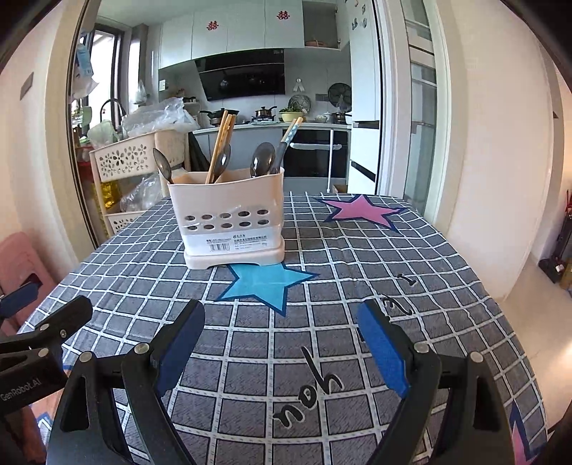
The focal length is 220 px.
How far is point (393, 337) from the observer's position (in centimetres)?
7.8

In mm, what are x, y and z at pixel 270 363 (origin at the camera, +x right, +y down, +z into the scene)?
(-8, 111, 184)

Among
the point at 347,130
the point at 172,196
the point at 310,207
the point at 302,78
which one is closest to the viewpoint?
the point at 172,196

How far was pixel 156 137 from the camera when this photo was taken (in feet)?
1.952

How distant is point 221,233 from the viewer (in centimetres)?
29.1

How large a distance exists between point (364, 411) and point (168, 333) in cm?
16.4

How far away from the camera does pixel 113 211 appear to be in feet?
2.495

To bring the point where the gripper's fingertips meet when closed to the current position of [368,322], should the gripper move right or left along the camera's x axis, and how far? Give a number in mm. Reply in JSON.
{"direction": "right", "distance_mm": 44}

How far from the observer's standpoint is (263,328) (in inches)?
8.71

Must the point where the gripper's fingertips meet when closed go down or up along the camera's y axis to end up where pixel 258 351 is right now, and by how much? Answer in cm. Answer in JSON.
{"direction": "down", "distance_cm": 6.7}

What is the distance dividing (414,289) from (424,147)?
1.828 feet

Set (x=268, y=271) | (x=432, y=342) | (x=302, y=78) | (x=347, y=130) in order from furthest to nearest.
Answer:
(x=302, y=78) > (x=347, y=130) > (x=268, y=271) > (x=432, y=342)

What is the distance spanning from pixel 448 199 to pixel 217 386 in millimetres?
717

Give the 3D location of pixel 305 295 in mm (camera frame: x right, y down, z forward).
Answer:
(32, 62, 265)

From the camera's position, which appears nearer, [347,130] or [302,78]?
[347,130]

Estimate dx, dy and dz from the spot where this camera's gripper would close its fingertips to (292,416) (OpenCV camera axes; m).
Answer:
(0.009, 0.101, 0.008)

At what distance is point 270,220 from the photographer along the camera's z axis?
0.965ft

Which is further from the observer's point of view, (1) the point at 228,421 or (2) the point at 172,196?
(2) the point at 172,196

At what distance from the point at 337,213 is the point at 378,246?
151mm

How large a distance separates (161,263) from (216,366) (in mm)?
219

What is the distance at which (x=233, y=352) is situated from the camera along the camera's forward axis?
0.635ft

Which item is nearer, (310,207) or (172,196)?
(172,196)

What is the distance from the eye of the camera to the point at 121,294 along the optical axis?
25.7 centimetres

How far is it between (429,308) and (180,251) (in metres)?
0.398

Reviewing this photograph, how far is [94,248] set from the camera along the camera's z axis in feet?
2.526

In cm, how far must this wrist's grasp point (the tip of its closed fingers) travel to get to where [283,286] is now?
15.2

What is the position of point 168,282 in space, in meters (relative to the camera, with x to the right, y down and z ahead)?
(-0.161, 0.055, 0.286)
